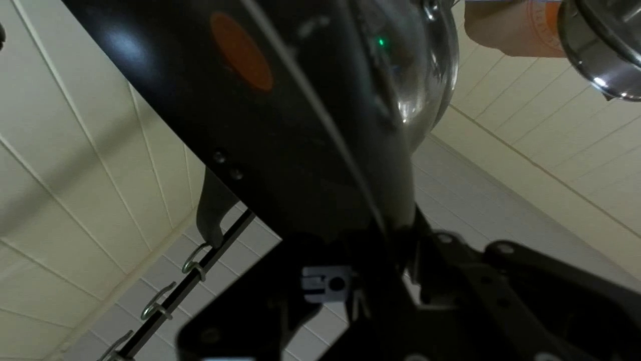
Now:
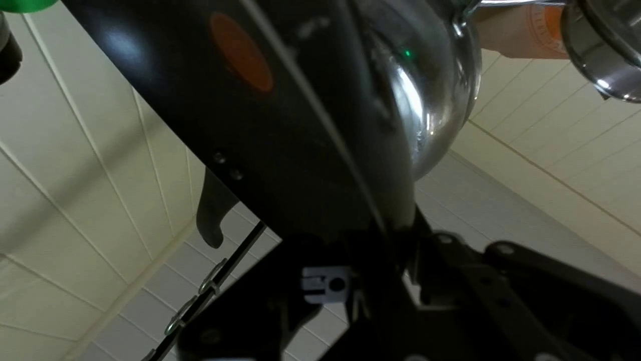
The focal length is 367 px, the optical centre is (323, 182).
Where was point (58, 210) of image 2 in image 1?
[52, 196]
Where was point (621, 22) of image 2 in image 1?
[614, 18]
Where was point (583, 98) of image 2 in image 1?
[586, 100]
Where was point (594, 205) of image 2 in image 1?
[597, 209]
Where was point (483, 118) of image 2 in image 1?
[486, 118]
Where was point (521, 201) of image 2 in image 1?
[523, 202]
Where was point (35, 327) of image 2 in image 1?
[30, 312]
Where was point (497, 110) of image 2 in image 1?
[500, 110]
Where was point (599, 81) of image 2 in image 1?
[595, 79]
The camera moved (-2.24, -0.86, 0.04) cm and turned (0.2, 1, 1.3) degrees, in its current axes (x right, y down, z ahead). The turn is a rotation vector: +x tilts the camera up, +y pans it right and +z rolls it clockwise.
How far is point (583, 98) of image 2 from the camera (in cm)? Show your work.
In image 1: (586, 100)
Lens distortion: small
With the camera's turn undone = (586, 100) rotated by (-0.2, -1, -1.3) degrees = (574, 97)
Parallax in x = 574 - 583 = -9 px, too small to triangulate
Depth by eye ≈ 115.1 cm
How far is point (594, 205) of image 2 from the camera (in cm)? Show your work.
In image 1: (597, 209)
Lens distortion: small
With the camera's turn undone = (597, 209) rotated by (-0.2, -1, -1.3) degrees = (588, 204)
Parallax in x = 588 - 594 = -6 px, too small to triangulate
Depth by eye ≈ 139.6 cm
